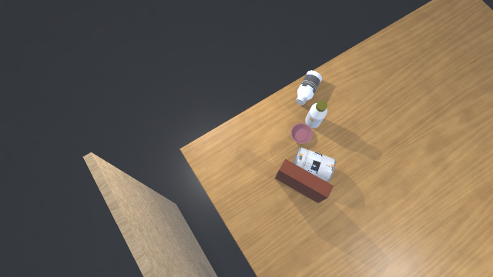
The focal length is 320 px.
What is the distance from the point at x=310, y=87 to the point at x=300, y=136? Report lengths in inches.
about 6.2 inches
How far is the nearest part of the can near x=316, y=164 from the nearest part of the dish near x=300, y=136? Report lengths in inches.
about 0.9 inches
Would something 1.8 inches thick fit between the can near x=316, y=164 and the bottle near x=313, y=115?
yes
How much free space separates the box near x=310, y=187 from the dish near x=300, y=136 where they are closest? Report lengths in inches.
about 3.6 inches
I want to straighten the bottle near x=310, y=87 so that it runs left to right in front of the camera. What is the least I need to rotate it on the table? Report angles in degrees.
about 61°
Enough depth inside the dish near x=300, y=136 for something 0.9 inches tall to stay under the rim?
no
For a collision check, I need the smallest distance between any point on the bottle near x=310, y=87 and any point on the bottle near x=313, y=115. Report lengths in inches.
about 1.2 inches
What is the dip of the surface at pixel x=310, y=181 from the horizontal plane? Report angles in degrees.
about 1°
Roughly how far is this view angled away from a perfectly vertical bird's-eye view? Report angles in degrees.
about 18°
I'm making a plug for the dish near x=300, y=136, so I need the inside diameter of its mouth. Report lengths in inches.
about 2.4 inches
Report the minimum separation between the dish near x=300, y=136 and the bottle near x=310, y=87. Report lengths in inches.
about 2.4 inches
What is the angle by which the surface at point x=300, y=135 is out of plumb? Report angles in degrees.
about 89°
